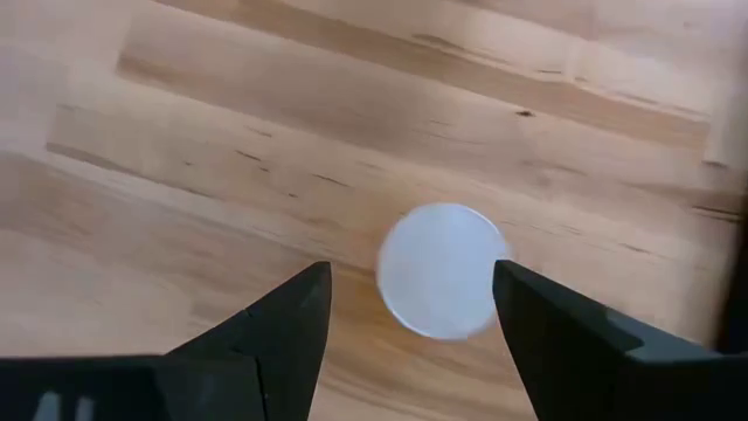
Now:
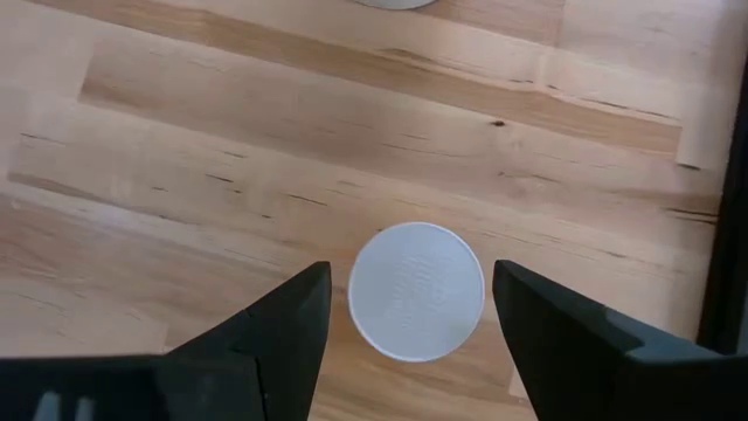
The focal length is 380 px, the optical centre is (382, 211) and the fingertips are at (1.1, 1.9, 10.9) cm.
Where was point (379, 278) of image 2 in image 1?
[409, 257]
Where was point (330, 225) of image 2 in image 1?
[354, 206]
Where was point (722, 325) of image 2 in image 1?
[737, 321]
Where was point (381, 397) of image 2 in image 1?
[399, 376]
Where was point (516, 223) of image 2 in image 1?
[537, 213]
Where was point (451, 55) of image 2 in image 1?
[482, 43]
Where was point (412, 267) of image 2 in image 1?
[441, 248]
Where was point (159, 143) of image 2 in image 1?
[190, 119]
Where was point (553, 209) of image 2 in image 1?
[576, 201]
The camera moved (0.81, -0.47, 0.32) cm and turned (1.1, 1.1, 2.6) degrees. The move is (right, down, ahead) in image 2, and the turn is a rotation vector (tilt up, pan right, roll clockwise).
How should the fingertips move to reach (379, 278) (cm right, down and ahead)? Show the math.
In image 1: (409, 257)
Lens distortion: small
Without the rotation = (409, 257) rotated by (-1.1, -1.1, -2.6) degrees = (404, 263)
Disparity in x = 404 - 379 = 25 px
Pixels from centre = 404 - 382 = 22 px
Depth = (focal length * move right - pixels from centre * move ahead) / disparity = (380 * 0.81 - 22 * 0.32) / 25 = (307.8 - 7.04) / 25 = 300.76 / 25 = 12.0 cm
Right of the camera = (x - centre x) * depth / focal length = (379 - 382) * 12.0 / 380 = -0.1 cm
Down from the camera = (y - centre y) * depth / focal length = (278 - 211) * 12.0 / 380 = 2.1 cm
Offset = (right, down, depth) - fingertips = (-0.1, 2.1, 12.0) - (1.1, 1.9, 10.9) = (-1.2, 0.2, 1.1) cm
Between the fingers? maybe
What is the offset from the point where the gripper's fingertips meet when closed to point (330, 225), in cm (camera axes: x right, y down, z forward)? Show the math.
In image 1: (354, 206)
Lens distortion: small
Without the rotation = (354, 206) rotated by (-1.1, -1.1, -2.6) degrees = (347, 215)
Disparity in x = 347 - 330 = 17 px
Pixels from centre = 347 - 382 = -35 px
Depth = (focal length * move right - pixels from centre * move ahead) / disparity = (380 * 0.81 - (-35) * 0.32) / 17 = (307.8 - (-11.2)) / 17 = 319 / 17 = 18.8 cm
Right of the camera = (x - centre x) * depth / focal length = (330 - 382) * 18.8 / 380 = -2.6 cm
Down from the camera = (y - centre y) * depth / focal length = (225 - 211) * 18.8 / 380 = 0.7 cm
Offset = (right, down, depth) - fingertips = (-2.6, 0.7, 18.8) - (1.1, 1.9, 10.9) = (-3.7, -1.2, 7.9) cm
Between the fingers? no
